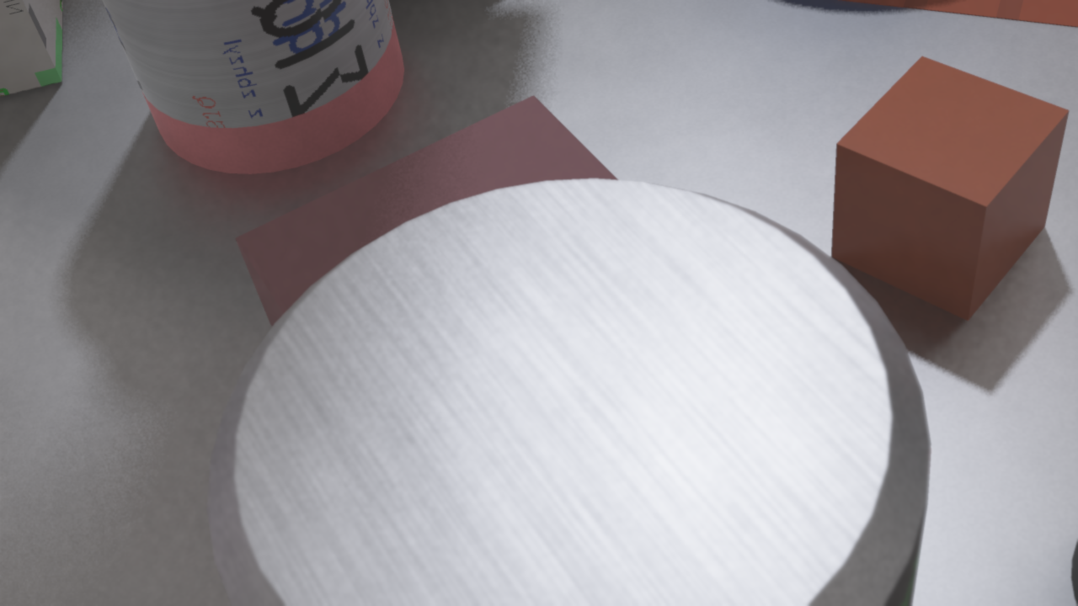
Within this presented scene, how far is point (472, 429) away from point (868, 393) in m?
0.04

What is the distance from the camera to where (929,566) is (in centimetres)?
24.4

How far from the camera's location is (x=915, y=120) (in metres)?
0.27

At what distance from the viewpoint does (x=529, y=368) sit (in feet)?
0.47

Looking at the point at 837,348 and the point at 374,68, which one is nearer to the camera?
the point at 837,348

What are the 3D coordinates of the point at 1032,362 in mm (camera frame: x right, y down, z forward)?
(97, 12, 271)

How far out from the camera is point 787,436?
0.13m

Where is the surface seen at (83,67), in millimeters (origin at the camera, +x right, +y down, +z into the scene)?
(-125, -65, 377)

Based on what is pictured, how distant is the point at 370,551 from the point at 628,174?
7.97 inches

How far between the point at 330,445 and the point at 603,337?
3.0 cm

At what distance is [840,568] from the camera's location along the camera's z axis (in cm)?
12.2

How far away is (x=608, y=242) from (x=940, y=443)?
0.433 feet

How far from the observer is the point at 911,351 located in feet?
0.91

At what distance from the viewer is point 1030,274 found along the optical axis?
0.29m

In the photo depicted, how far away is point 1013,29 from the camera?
0.34m

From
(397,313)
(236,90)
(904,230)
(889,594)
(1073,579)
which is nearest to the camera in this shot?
(889,594)

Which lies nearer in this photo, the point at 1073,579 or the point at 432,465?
the point at 432,465
